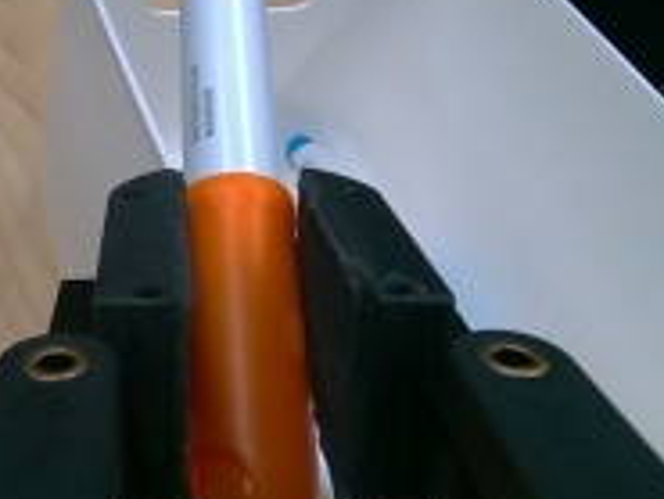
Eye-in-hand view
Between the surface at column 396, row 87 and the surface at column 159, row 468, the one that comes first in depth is the surface at column 159, row 468.
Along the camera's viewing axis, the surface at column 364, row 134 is 15.5 inches out.
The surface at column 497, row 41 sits 12.9 inches from the camera.
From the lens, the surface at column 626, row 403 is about 12.4 inches away.
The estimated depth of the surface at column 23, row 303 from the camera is 12.0 inches.
